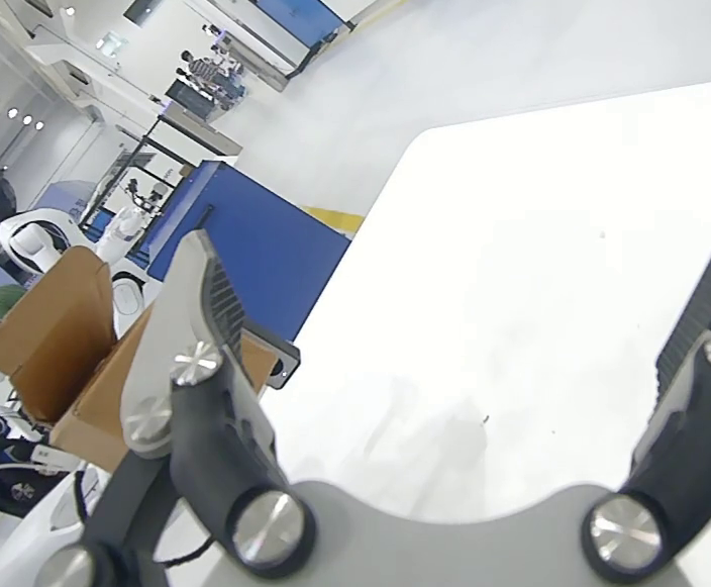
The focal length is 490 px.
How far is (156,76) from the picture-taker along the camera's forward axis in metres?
6.184

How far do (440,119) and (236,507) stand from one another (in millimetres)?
2634

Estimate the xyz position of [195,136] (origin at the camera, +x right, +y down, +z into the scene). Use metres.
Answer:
(-1.754, -1.742, 5.566)

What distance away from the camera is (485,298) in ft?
1.781

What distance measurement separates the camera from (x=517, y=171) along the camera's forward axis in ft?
1.958

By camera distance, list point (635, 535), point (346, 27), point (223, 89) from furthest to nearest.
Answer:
point (223, 89) > point (346, 27) > point (635, 535)

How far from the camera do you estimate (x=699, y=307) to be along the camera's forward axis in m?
0.083

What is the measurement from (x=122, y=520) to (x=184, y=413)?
0.059ft

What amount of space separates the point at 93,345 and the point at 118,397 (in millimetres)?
52

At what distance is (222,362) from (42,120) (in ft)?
25.653

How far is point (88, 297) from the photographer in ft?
1.001

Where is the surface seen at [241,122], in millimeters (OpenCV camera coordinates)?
(-1363, -2093, 6044)

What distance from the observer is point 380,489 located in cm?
54.4

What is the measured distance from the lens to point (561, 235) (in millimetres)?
488

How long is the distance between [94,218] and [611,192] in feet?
14.152

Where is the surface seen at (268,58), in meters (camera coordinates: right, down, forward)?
(-1.020, -2.774, 5.637)

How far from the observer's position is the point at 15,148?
629.0cm

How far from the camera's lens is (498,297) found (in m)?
0.526

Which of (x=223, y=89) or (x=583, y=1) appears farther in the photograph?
(x=223, y=89)

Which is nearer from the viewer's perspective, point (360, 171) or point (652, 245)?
point (652, 245)

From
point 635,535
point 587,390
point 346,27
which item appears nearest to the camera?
point 635,535

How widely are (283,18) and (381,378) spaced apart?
613.1 centimetres

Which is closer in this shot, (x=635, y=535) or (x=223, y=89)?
(x=635, y=535)
